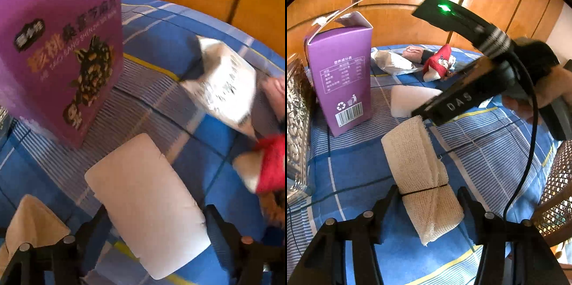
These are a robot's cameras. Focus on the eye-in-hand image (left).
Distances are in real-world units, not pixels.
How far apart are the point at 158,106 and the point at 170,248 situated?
0.120 metres

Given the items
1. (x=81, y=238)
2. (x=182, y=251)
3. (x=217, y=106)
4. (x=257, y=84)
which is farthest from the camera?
(x=257, y=84)

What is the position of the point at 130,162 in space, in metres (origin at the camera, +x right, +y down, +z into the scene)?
(-0.008, 0.014, 0.114)

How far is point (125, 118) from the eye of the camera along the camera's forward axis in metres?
0.148

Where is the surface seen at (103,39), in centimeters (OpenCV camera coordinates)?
(-3.0, -7.7, 10.3)

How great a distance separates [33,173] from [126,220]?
100 millimetres

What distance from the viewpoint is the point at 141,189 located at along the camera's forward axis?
10.7 cm

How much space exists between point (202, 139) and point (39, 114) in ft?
0.414

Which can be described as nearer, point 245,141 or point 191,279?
point 191,279

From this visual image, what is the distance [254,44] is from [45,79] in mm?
310

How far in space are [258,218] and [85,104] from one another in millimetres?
176

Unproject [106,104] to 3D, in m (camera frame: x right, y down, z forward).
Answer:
(-0.035, -0.037, 0.154)

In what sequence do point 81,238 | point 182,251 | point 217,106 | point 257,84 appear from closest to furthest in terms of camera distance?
point 81,238 < point 182,251 < point 217,106 < point 257,84

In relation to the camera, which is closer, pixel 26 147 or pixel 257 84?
pixel 26 147

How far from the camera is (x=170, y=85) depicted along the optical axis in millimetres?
161

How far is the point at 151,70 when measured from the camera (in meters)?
0.169

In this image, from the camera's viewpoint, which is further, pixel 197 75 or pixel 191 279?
pixel 197 75

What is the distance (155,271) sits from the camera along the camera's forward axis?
3.44 inches

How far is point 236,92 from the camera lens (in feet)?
0.395

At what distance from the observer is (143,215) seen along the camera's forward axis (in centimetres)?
10.1

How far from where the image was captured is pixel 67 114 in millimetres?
104

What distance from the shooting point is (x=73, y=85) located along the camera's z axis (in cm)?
9.7

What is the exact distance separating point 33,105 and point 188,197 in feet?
0.365
